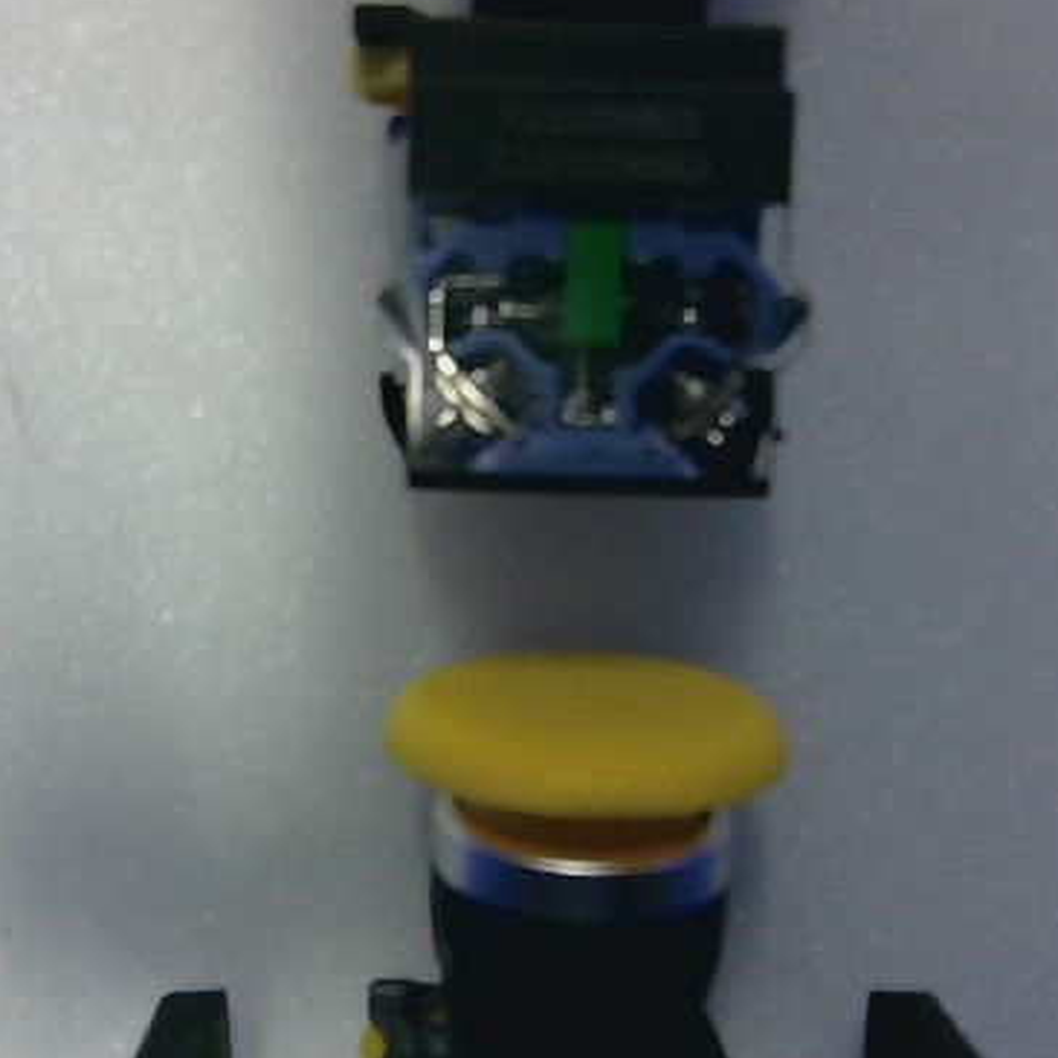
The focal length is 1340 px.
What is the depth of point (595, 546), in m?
0.149
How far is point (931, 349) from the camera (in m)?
0.145
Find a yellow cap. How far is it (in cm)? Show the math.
Pixel: (520, 731)
Endpoints: (386, 734), (781, 734)
Span in the image = 781 − 386 = 395 px
Actual span ≈ 3.8 cm
Depth = focal length × actual span ÷ span in the image = 1340 × 3.8 ÷ 395 = 12.9 cm
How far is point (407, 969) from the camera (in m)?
0.156
